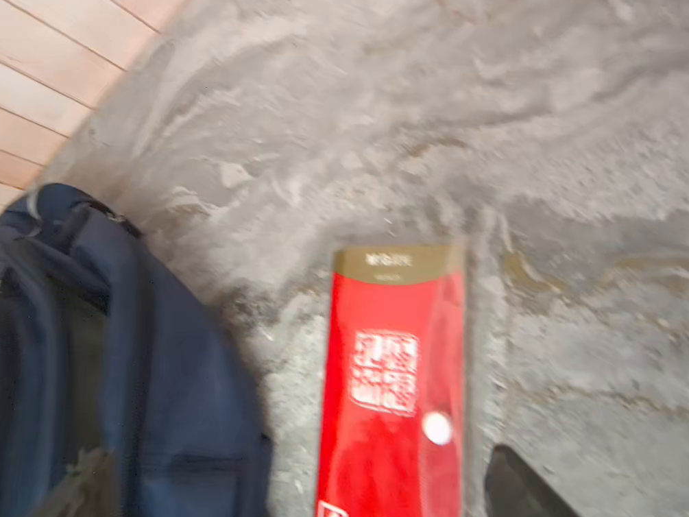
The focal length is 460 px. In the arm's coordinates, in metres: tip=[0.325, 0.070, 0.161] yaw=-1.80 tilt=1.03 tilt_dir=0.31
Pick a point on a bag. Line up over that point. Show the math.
Bag: pixel (69, 376)
Where the gripper would land: (516, 428)
Offset right in the image ≈ -0.199 m
Offset up in the image ≈ 0.024 m
Image right, in the arm's axes = (cos(yaw), sin(yaw)) = (cos(-1.80), sin(-1.80)) = (-0.227, -0.974)
Image up, in the arm's axes = (-sin(yaw), cos(yaw)) = (0.974, -0.227)
Move = offset right × image right + offset up × image up = -0.199 × (-0.227, -0.974) + 0.024 × (0.974, -0.227) = (0.069, 0.188) m
New position = tip + move = (0.325, 0.070) + (0.069, 0.188) = (0.394, 0.258) m
Length of the move = √(0.069² + 0.188²) = 0.200 m
Lined up before moving (within 0.02 m)? 0.200 ≥ 0.02, so no
